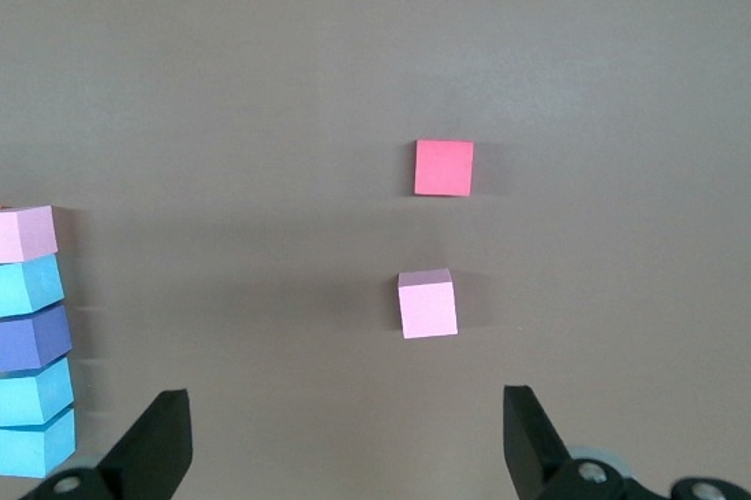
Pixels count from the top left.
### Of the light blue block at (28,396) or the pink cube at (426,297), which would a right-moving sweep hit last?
the pink cube

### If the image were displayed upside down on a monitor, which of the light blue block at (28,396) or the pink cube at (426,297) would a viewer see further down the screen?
the pink cube

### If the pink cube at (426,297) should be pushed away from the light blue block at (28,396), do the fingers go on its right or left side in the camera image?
left

